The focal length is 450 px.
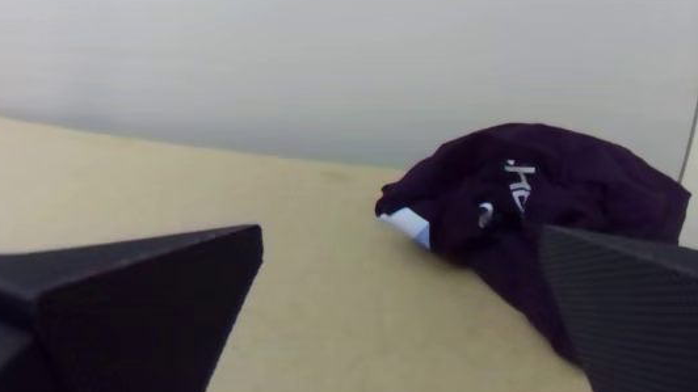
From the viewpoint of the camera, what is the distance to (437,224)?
1.131ft

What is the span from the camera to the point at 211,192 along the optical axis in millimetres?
468

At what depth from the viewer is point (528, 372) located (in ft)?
0.85

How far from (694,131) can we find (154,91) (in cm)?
88.1

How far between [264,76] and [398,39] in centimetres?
18.7

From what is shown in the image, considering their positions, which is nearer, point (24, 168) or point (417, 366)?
point (417, 366)

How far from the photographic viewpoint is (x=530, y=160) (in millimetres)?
325

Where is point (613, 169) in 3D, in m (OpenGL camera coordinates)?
(0.200, 0.014, -0.302)

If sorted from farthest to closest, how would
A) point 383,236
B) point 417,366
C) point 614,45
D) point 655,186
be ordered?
point 614,45 → point 383,236 → point 655,186 → point 417,366

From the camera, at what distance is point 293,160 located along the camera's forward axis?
0.57 meters

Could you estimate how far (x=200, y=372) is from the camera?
0.08 meters

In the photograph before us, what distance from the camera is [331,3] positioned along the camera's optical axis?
547mm

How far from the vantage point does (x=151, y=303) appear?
69mm

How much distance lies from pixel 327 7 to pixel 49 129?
464mm

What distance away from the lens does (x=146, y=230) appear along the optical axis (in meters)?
0.38

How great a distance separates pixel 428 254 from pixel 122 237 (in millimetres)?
270

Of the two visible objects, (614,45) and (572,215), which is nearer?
(572,215)

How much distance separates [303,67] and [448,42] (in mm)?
197

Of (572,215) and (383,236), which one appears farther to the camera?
(383,236)

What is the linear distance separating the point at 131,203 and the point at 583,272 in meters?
0.43

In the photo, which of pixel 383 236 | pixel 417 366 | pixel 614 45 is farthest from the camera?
pixel 614 45

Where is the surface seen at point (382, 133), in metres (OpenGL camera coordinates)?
(0.046, 0.087, -0.617)

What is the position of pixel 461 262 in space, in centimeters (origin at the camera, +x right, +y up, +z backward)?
(9.4, -5.9, -37.6)
